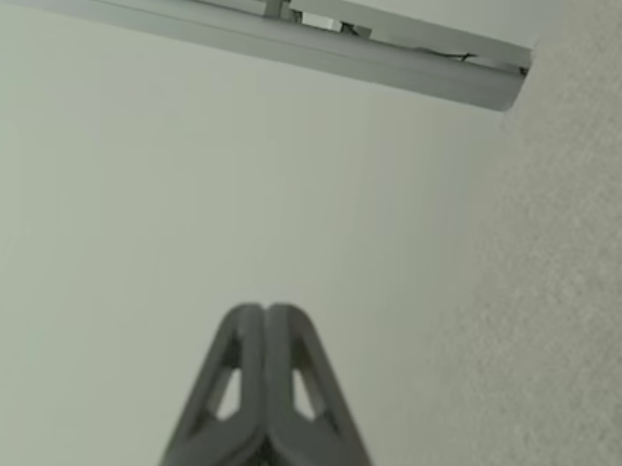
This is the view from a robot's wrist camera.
camera proximity the surface at (44, 190) vs the surface at (534, 202) ... surface at (534, 202)
point-to-point distance the surface at (290, 218)–the surface at (321, 68) (inches) ... 6.5
the surface at (147, 133) depth value (inches) ... 28.4
depth at the surface at (290, 218) (inches) ... 30.5
the surface at (321, 68) or the surface at (319, 259) in front ... surface at (321, 68)
the surface at (321, 218) z distance from camera (inches) ... 30.6
